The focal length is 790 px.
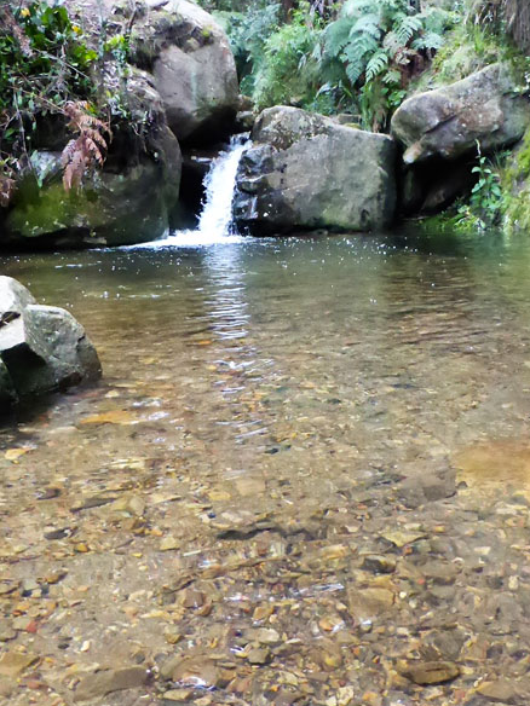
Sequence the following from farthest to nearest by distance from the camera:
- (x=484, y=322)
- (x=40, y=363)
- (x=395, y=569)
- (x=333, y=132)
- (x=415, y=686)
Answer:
(x=333, y=132), (x=484, y=322), (x=40, y=363), (x=395, y=569), (x=415, y=686)

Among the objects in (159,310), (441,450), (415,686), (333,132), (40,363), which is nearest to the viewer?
(415,686)

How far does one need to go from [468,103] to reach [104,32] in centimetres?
462

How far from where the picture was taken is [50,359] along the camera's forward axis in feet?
11.0

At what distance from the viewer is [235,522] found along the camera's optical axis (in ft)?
6.90

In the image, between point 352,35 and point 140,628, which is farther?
point 352,35

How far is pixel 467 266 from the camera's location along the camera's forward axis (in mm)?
6429

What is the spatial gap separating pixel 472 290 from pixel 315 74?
9.42 m

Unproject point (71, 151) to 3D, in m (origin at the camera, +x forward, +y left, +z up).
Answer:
(8.55, 2.07, 2.18)

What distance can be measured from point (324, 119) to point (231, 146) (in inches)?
69.1

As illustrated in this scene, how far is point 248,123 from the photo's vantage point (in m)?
12.5

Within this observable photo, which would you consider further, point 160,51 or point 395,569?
point 160,51

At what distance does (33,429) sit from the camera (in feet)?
9.58

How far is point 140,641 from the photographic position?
164 cm

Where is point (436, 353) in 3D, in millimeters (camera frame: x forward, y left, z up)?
(3692, -817, -3)

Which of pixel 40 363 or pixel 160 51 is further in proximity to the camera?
pixel 160 51

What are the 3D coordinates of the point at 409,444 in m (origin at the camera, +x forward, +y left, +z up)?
(2.59, -0.48, -0.30)

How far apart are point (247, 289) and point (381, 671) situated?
440 cm

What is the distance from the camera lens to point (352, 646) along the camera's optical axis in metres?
1.58

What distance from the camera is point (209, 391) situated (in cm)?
326

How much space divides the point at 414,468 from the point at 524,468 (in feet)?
1.08

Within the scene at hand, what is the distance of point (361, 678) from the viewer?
1489mm

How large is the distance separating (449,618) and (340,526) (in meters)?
0.46
